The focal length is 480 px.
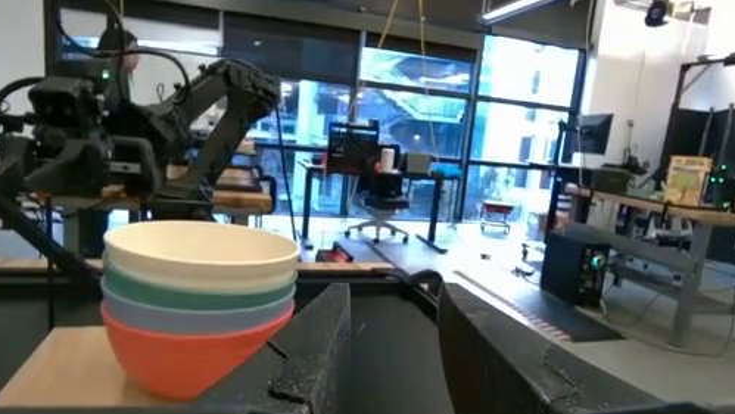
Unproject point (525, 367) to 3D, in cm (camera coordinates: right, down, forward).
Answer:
(2.2, 2.3, 6.7)

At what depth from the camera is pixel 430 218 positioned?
4.919 m

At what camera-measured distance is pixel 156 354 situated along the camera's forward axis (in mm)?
322

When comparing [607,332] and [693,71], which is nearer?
[607,332]

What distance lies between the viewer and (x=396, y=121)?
4.699 metres

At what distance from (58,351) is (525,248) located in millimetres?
4664

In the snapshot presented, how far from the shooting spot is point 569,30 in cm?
499.9

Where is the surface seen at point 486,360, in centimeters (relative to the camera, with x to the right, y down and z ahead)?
(1.9, 2.4, 7.6)

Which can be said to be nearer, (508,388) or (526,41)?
(508,388)

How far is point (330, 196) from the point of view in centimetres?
451.2

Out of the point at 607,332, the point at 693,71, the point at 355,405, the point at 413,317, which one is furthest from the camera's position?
the point at 693,71

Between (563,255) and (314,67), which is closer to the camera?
(563,255)

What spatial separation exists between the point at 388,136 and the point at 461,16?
133.5cm

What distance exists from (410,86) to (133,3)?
244.3 cm

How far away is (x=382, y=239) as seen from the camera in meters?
4.652

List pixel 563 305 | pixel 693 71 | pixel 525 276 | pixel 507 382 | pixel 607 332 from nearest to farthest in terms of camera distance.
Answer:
pixel 507 382, pixel 607 332, pixel 563 305, pixel 525 276, pixel 693 71

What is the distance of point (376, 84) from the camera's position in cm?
457.9

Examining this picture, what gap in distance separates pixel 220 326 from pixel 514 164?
5028mm

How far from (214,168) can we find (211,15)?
3592mm

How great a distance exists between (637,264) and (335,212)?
255.6 centimetres

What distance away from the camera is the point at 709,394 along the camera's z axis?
7.405 ft

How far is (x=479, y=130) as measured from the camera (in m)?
4.963

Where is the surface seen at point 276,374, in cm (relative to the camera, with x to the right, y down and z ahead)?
(-1.3, 2.3, 6.5)
